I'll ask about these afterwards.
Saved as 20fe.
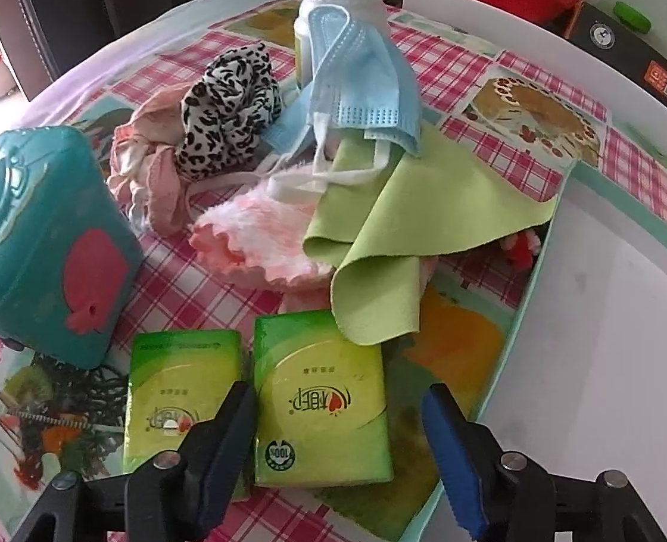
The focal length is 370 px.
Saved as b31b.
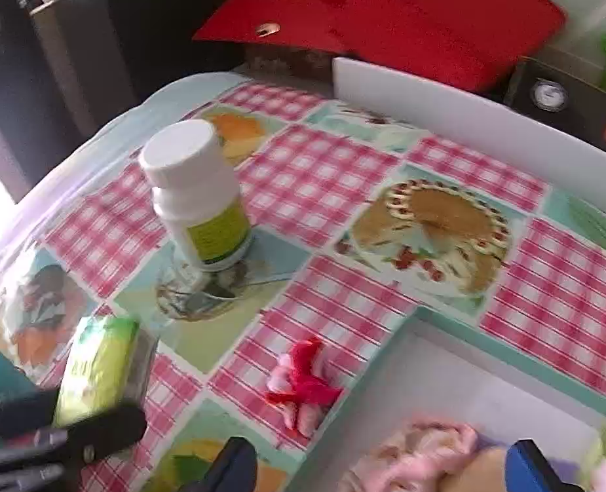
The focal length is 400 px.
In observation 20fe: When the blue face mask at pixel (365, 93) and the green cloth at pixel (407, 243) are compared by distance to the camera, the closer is the green cloth.
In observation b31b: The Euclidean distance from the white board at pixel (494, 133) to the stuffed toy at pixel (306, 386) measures 0.320 m.
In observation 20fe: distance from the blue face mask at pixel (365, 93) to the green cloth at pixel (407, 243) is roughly 0.081 m
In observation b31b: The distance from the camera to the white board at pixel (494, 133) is 0.372 m.
